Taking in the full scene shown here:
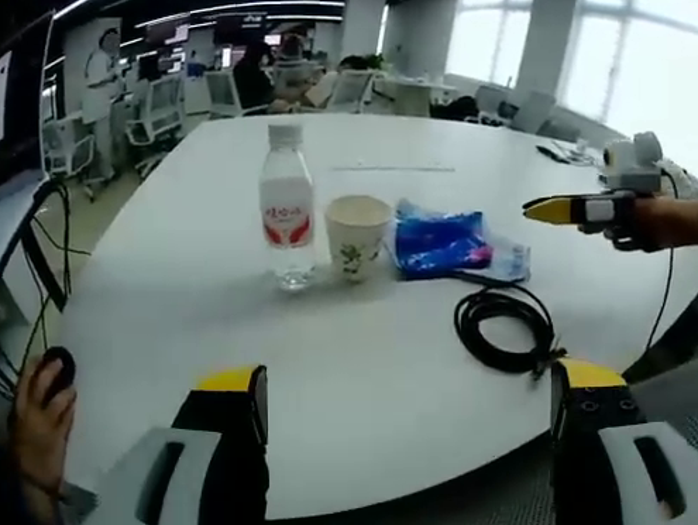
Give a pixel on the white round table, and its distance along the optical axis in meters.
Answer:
(385, 387), 0.244 meters

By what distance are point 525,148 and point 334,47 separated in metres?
5.745

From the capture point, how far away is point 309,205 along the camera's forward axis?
0.908 ft

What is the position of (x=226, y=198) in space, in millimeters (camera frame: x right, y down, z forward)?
(-226, -110, 500)

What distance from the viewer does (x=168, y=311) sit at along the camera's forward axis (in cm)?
29.4

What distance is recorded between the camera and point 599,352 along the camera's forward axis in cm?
25.2

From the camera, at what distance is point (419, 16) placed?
4124mm

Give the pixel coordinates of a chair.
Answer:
(688, 394)

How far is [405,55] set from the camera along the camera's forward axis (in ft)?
15.835

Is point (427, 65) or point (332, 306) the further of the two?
point (427, 65)

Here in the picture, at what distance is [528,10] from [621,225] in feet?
12.270

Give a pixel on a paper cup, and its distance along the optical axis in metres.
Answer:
(357,236), 0.302 metres

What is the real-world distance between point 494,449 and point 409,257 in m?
0.242

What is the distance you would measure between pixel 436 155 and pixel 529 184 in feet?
0.864

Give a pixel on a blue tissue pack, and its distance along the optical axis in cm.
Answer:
(446, 242), 37.5 cm

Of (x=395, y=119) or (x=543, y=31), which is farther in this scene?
(x=543, y=31)

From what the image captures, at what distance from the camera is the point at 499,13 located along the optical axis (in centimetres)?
242.4

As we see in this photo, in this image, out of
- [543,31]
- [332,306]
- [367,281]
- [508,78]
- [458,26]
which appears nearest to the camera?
[332,306]

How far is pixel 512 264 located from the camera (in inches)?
14.17

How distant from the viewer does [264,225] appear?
0.930ft

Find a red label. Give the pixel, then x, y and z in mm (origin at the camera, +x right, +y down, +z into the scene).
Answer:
(289, 205), at (-55, -51, 266)

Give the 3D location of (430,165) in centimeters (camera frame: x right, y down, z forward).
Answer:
(19.3, -23.2, 67.0)

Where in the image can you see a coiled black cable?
[502,329]
